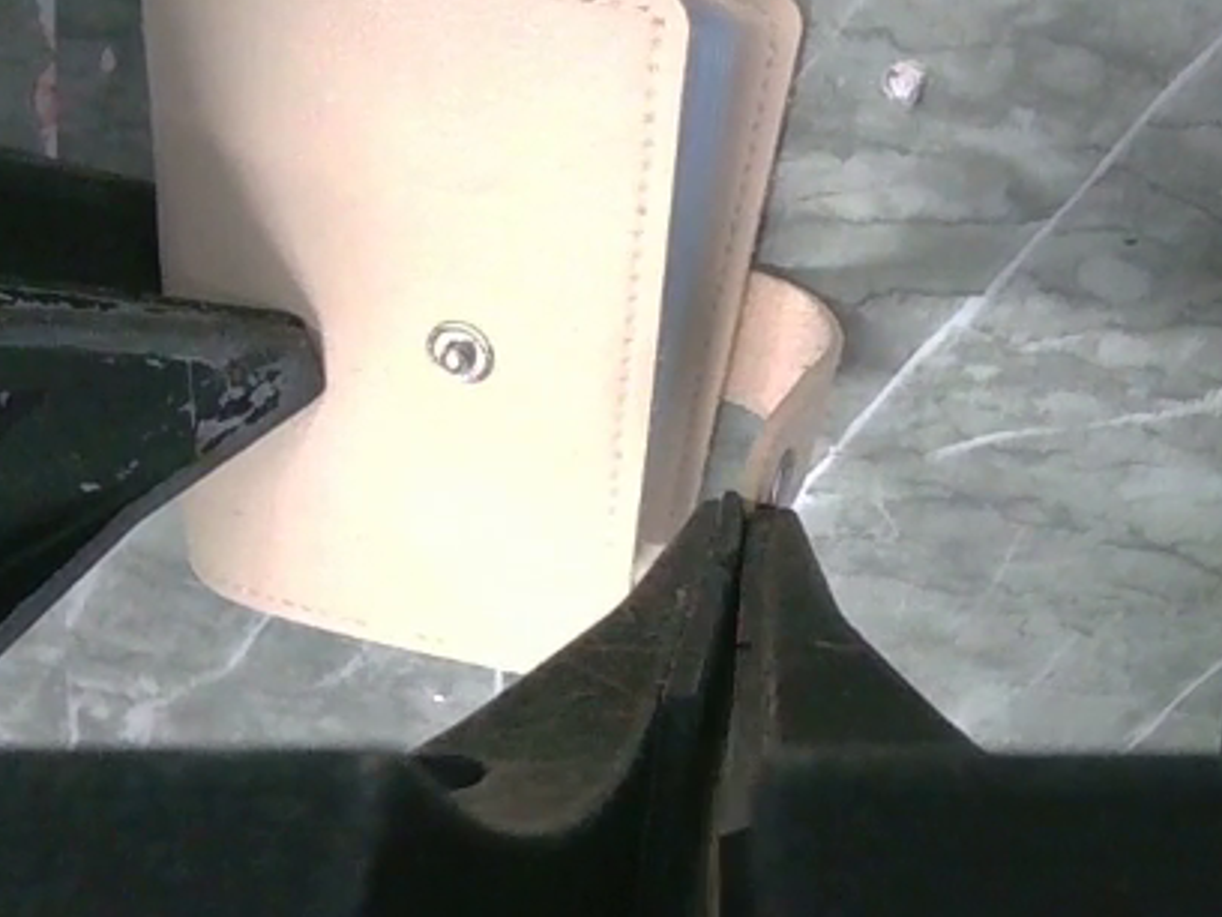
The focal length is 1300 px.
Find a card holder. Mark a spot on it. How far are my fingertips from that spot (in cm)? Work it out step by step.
Where the fingertips would meet: at (742, 529), depth ~ 14.9 cm
Card holder: at (474, 94), depth ~ 14.7 cm
Forward = object depth - fingertip depth = 14.7 - 14.9 = -0.2 cm
Right of the fingertips ~ -3.0 cm
Down from the fingertips ~ -4.9 cm
Straight-line distance = sqrt(forward**2 + right**2 + down**2) = sqrt((-0.2)**2 + (-3.0)**2 + (-4.9)**2) = 5.7 cm
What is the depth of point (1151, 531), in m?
0.205
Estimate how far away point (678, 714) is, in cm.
8.5
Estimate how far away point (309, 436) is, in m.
0.178
